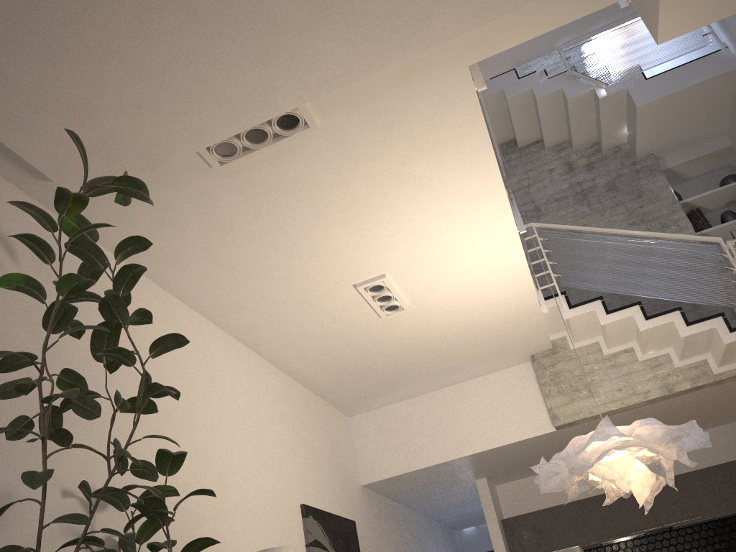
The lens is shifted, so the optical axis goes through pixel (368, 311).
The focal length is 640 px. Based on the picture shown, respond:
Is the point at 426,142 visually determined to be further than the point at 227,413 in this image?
No

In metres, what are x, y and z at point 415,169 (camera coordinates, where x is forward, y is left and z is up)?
(3.97, -0.30, 0.88)

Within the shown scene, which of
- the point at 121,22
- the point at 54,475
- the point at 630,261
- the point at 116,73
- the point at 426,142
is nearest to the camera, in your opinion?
the point at 121,22

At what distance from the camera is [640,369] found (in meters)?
6.46

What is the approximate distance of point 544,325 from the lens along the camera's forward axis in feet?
20.8

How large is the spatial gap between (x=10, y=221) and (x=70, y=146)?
57cm

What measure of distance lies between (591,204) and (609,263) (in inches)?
61.1

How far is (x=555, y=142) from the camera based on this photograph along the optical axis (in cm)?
787

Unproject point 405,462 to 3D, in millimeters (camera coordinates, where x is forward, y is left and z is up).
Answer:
(7129, -423, -1697)

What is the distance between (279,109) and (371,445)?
4909mm

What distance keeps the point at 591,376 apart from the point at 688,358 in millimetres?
925

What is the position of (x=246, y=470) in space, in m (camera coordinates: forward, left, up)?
(4.87, 0.93, -1.22)

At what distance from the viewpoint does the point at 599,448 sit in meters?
3.84

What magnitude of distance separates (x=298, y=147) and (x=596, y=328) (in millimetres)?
4157

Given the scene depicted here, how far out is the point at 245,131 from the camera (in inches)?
134

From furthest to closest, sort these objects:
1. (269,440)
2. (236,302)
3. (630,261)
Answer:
(630,261), (269,440), (236,302)

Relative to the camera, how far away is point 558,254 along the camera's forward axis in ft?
20.7

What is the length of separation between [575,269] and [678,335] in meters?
1.12

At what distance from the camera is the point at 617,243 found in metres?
6.15

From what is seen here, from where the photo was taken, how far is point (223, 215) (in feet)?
13.2

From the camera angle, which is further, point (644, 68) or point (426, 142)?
point (644, 68)

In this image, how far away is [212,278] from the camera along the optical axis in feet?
15.1

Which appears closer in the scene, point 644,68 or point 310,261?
point 310,261
